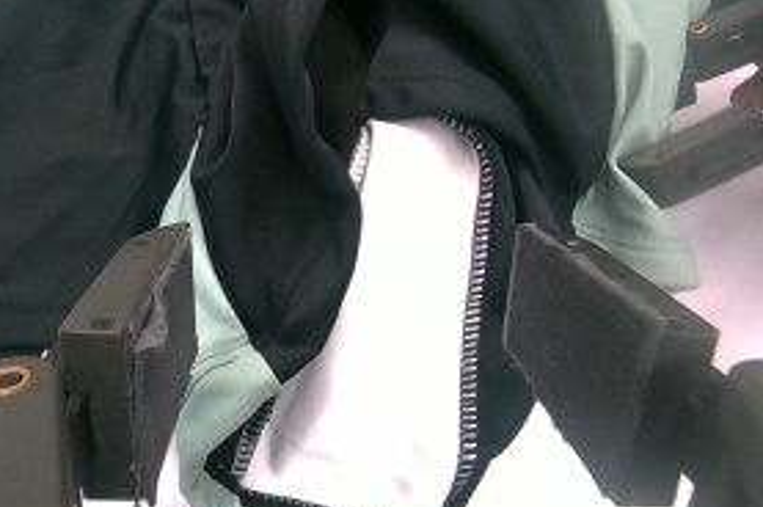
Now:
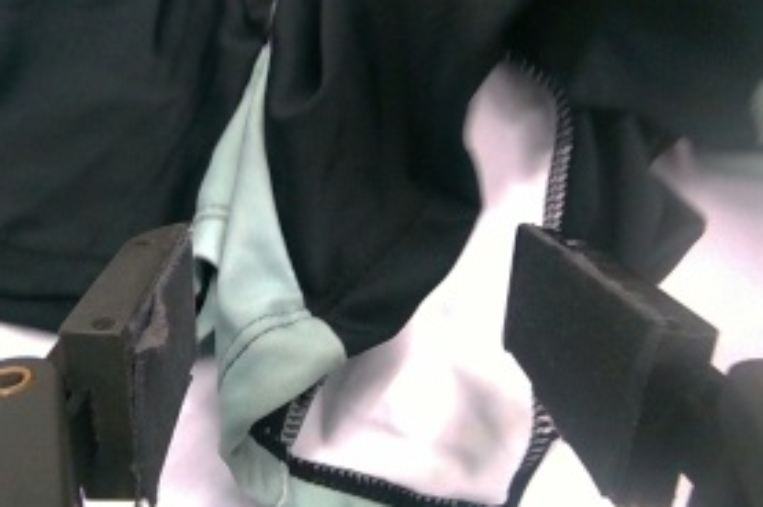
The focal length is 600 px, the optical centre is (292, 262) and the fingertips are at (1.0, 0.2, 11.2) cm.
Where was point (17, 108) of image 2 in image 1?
out of view
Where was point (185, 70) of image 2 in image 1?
[143, 124]
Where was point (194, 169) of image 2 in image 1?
[149, 219]
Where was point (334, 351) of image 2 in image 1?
[269, 381]
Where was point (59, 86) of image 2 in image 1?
[23, 145]
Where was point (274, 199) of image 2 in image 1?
[207, 249]
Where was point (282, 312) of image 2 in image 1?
[223, 352]
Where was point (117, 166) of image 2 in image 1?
[78, 219]
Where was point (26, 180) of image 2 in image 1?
out of view
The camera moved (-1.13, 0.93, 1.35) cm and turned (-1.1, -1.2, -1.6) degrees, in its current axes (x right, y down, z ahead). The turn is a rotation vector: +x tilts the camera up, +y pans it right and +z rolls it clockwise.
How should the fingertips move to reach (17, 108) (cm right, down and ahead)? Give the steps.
In image 1: out of view, so can't triangulate
Depth by eye ≈ 17.2 cm
Right of the camera = (x - centre x) * depth / focal length = (17 - 292) * 17.2 / 600 = -7.9 cm
Down from the camera = (y - centre y) * depth / focal length = (108 - 262) * 17.2 / 600 = -4.4 cm
From the fingertips = (right, down, depth) - fingertips = (-7.9, -4.4, 17.2) - (1.0, 0.2, 11.2) = (-8.9, -4.6, 6.0) cm
Would the fingertips close on that exact spot? no
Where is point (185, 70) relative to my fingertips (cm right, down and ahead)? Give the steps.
In image 1: (143, 124)
Lens distortion: small
Without the rotation = (143, 124) rotated by (1.1, 1.2, 1.6) degrees = (160, 109)
Shift in y = 109 - 70 = 39 px
Pixels from centre = 109 - 262 = -153 px
Depth = (focal length * move down - pixels from centre * move ahead) / shift = (600 * 0.93 - (-153) * 1.35) / 39 = (558 - (-206.55)) / 39 = 764.55 / 39 = 19.6 cm
Right of the camera = (x - centre x) * depth / focal length = (185 - 292) * 19.6 / 600 = -3.5 cm
Down from the camera = (y - centre y) * depth / focal length = (70 - 262) * 19.6 / 600 = -6.3 cm
From the fingertips = (right, down, depth) - fingertips = (-3.5, -6.3, 19.6) - (1.0, 0.2, 11.2) = (-4.5, -6.5, 8.4) cm
Would the fingertips close on that exact spot? no
